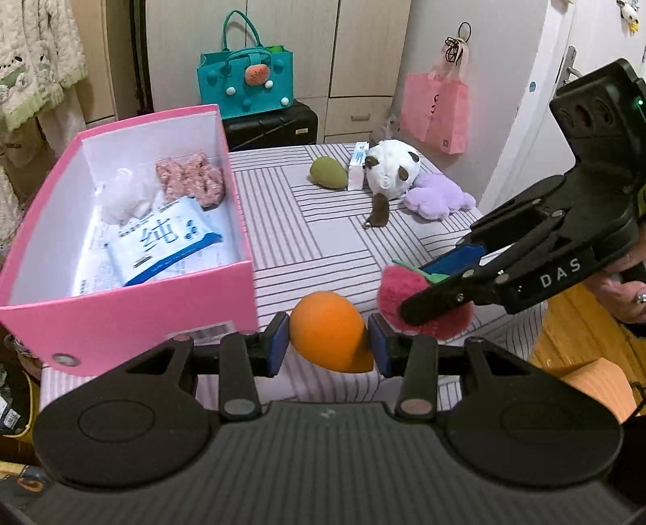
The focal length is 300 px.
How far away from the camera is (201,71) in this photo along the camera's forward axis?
705 mm

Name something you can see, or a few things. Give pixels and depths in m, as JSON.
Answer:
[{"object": "black suitcase", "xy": [269, 125], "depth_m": 0.906}, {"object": "teal felt handbag", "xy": [245, 77], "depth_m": 0.764}, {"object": "pink paper bag", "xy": [438, 111], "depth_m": 0.973}]

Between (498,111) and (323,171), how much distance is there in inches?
30.43

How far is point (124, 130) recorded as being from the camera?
30.9 cm

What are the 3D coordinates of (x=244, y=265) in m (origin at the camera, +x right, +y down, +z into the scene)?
(-0.046, 0.009, 0.167)

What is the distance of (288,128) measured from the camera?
0.94 metres

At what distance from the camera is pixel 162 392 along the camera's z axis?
0.06 meters

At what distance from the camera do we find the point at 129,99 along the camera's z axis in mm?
943

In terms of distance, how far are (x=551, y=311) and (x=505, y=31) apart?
1.23m

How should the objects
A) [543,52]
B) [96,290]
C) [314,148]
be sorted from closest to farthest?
[96,290] < [314,148] < [543,52]

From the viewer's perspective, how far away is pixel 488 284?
136 mm

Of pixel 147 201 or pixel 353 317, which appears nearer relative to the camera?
pixel 353 317

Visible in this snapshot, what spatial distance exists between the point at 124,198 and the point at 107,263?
0.275 feet

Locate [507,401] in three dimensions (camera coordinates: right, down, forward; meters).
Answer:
(0.043, 0.036, 0.056)

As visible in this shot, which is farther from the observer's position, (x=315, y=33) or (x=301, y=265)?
(x=315, y=33)

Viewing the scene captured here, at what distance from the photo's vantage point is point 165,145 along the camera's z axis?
0.35m

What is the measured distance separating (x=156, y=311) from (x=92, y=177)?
1.037 ft

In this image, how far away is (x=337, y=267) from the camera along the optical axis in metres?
0.32
